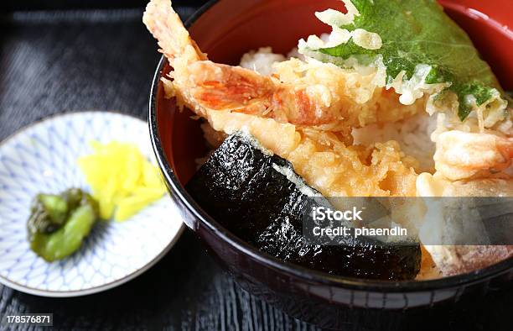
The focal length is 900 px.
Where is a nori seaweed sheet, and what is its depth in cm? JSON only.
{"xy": [282, 216], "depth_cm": 32.2}
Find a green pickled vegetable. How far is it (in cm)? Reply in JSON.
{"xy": [60, 223], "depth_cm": 40.0}
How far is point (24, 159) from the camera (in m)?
0.425
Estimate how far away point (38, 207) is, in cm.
40.3
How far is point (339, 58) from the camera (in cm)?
33.2
